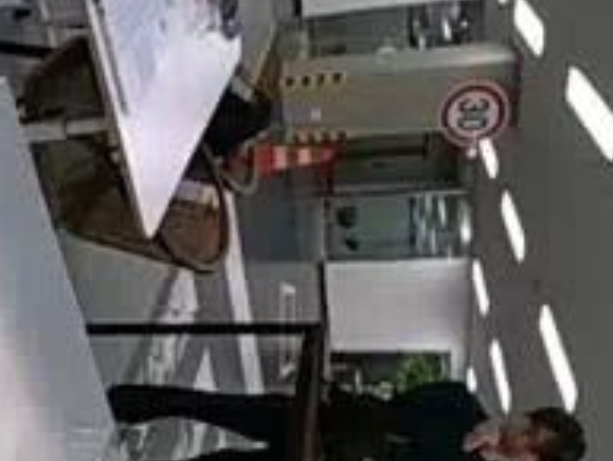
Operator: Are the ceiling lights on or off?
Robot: The ceiling lights are on.
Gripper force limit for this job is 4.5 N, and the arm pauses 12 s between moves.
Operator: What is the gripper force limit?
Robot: 4.5 N
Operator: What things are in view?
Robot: A person in dark clothes, tables, brown chairs, a traffic cone, a speed sign, a plant and ceiling lights are in view.
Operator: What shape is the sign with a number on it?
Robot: The sign is round.
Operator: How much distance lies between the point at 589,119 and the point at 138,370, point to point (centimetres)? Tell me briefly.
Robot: Looks like 404 centimetres.
